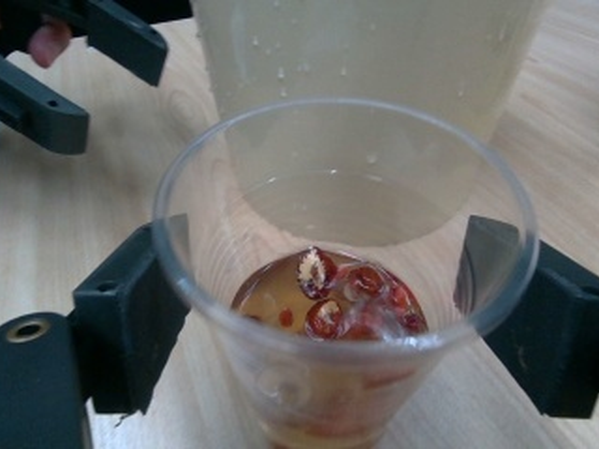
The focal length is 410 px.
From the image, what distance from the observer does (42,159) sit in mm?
245

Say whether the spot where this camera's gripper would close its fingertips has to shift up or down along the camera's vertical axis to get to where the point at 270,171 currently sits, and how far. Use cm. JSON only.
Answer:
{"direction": "up", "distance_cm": 1.8}

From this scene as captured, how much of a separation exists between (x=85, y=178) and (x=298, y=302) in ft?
0.620

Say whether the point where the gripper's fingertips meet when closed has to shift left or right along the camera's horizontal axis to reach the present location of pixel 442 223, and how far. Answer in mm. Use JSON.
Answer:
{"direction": "right", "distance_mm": 26}

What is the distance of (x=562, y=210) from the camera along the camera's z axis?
0.695 ft

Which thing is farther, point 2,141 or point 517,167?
point 2,141

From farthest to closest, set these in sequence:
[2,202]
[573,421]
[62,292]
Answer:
[2,202] → [62,292] → [573,421]

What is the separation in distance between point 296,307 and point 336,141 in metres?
0.039

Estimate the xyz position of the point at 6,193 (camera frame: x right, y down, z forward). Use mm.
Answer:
(-166, -17, 222)

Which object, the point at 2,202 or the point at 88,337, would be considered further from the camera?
the point at 2,202

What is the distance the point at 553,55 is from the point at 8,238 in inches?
16.33

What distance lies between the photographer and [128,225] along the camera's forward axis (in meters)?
0.204

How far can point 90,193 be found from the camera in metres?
0.222

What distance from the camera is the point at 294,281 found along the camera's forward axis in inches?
3.91

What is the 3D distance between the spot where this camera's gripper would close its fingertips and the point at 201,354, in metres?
0.074

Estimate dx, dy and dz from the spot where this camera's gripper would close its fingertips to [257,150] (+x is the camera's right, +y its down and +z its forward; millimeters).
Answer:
(-14, -22, -25)

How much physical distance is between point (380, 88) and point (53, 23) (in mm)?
165

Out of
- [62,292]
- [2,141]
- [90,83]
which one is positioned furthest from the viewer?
[90,83]

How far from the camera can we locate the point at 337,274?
10.0 cm

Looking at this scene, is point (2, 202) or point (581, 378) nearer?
point (581, 378)

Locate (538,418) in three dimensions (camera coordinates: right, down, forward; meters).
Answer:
(0.080, 0.065, 0.139)

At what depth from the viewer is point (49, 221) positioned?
20.6cm

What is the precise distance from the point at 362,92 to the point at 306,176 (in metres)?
0.058

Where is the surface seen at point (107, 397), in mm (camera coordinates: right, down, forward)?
(-32, 29, 67)

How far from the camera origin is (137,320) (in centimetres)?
6.7

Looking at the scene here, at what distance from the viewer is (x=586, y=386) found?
0.070m

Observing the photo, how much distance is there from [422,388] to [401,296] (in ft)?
0.223
